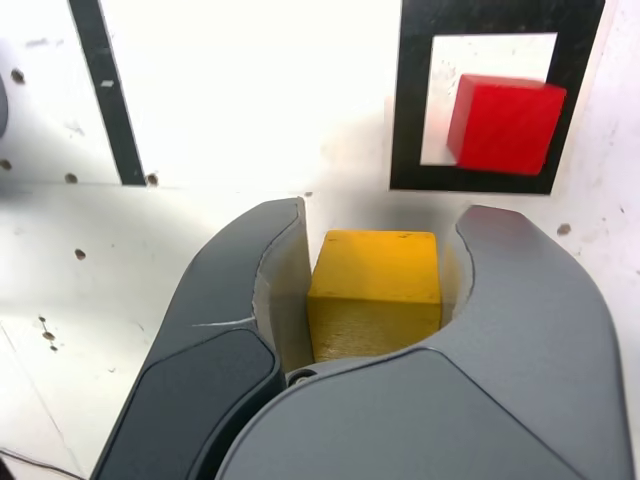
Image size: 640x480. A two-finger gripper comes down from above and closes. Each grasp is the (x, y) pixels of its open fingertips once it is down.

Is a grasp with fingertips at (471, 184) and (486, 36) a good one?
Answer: Yes

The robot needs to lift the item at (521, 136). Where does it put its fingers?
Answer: [[487, 30], [487, 189]]

